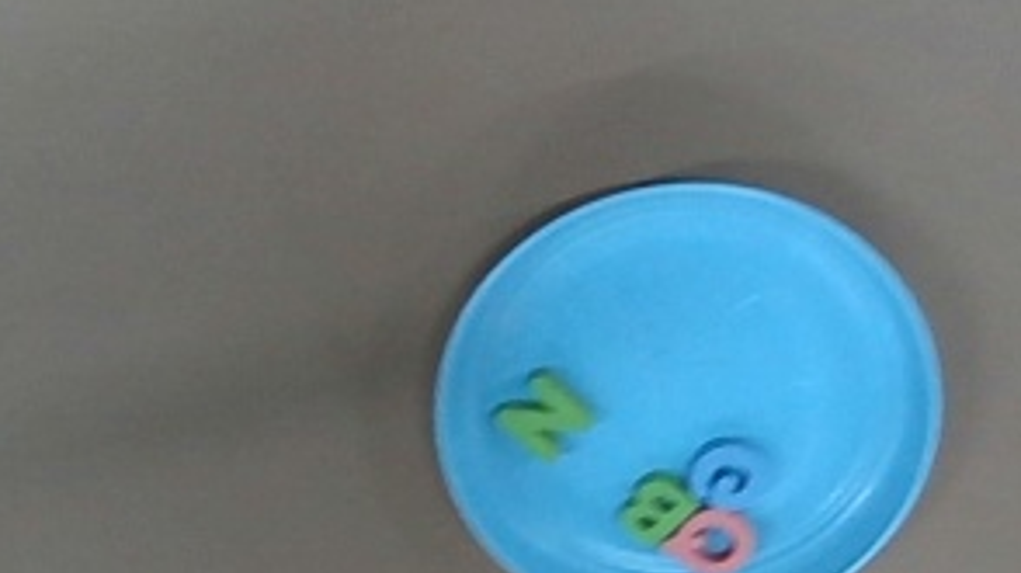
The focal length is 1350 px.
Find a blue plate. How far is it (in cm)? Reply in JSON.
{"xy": [685, 390], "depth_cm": 55.1}
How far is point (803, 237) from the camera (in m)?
0.516
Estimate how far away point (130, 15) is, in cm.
48.8
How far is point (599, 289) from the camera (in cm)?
53.1
